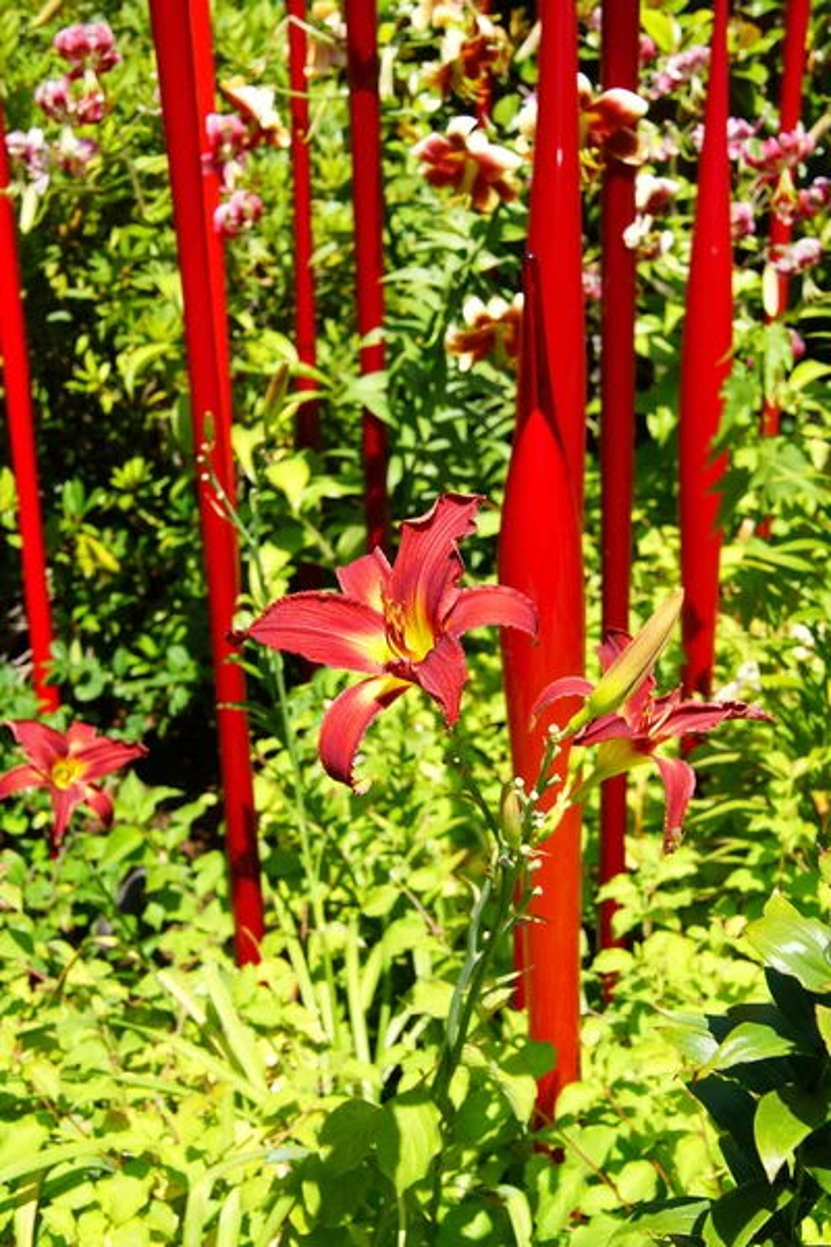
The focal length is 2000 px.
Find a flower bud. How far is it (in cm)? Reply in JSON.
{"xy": [632, 664], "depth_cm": 112.3}
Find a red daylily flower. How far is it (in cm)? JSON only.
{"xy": [393, 626], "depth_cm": 119.2}
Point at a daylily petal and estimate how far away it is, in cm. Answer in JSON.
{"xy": [431, 566], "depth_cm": 117.4}
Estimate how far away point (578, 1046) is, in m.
1.464
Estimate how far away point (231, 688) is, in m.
1.640
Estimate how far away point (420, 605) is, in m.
1.185
